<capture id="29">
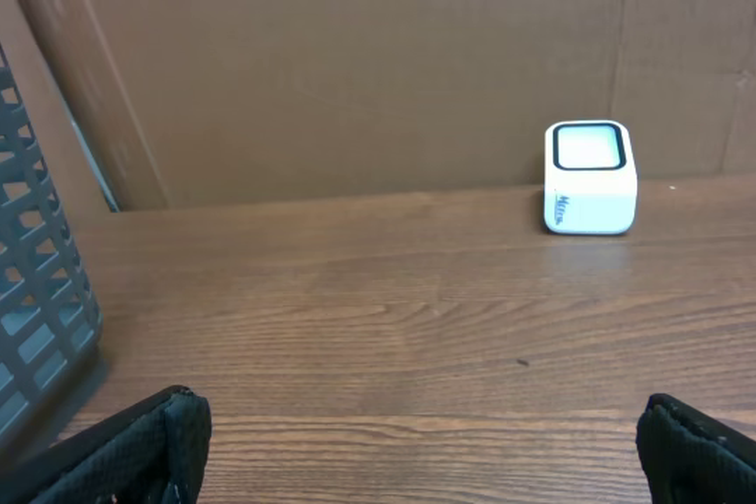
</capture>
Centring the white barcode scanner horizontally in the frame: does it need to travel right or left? Left
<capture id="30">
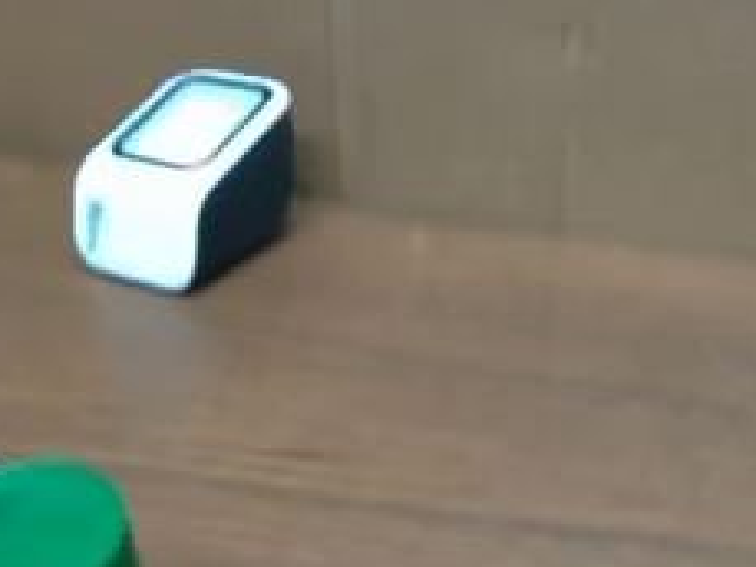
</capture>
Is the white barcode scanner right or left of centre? Left
